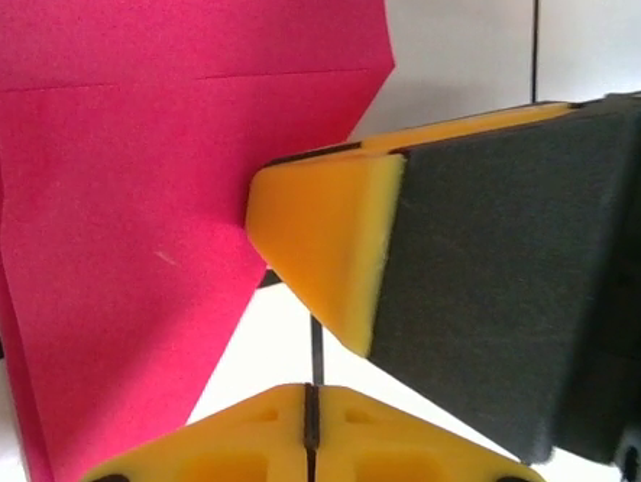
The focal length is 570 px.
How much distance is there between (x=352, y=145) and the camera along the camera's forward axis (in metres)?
0.118

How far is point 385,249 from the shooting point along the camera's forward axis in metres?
0.093

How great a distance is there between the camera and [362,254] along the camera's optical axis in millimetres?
93

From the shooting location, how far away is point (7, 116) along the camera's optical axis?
88 millimetres

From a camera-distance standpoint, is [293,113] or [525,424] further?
[293,113]

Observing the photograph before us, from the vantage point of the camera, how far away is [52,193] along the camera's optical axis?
0.094 metres

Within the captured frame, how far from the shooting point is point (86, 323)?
0.102m

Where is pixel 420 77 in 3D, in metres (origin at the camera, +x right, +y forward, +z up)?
(0.027, 0.152, 0.044)

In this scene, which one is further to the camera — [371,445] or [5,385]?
[5,385]

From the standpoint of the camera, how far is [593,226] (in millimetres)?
85

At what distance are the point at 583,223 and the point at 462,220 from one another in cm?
1.7

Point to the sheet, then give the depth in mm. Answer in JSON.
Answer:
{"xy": [164, 71], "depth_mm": 104}

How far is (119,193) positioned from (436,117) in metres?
0.093

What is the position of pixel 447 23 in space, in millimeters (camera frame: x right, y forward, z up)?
(35, 157, 60)

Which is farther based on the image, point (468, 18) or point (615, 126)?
point (468, 18)

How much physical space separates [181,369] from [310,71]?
0.070m

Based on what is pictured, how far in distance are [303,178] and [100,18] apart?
45 mm

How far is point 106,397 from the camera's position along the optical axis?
10.7cm
